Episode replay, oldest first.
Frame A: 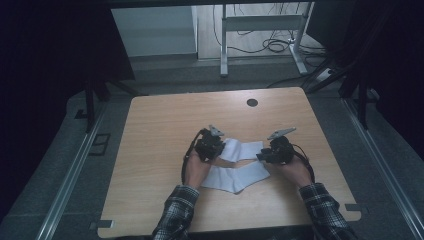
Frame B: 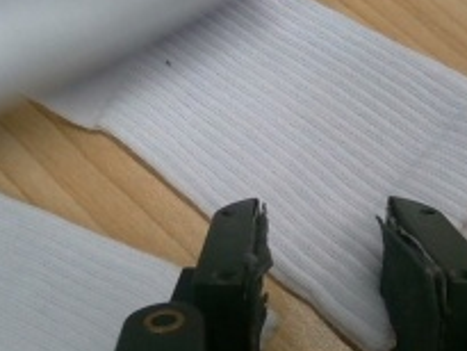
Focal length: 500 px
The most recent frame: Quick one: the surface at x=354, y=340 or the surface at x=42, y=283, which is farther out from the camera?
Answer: surface at x=42, y=283
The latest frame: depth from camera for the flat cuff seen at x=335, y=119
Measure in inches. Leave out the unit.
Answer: 5
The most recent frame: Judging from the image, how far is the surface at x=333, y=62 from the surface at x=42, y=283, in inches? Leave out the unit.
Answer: 4
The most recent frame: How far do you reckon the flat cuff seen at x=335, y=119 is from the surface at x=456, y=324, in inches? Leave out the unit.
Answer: 3
